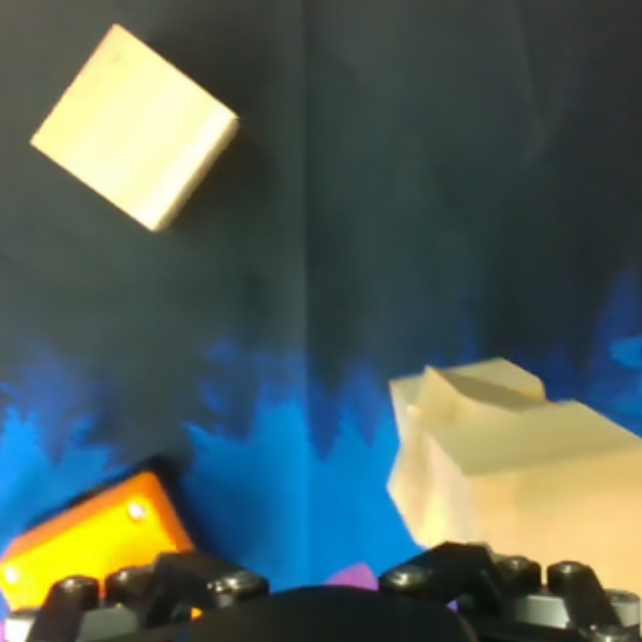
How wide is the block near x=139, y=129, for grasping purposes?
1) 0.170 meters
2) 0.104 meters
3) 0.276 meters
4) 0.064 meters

4)

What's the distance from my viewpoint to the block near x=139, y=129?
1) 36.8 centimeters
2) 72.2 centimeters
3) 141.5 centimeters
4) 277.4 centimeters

1)

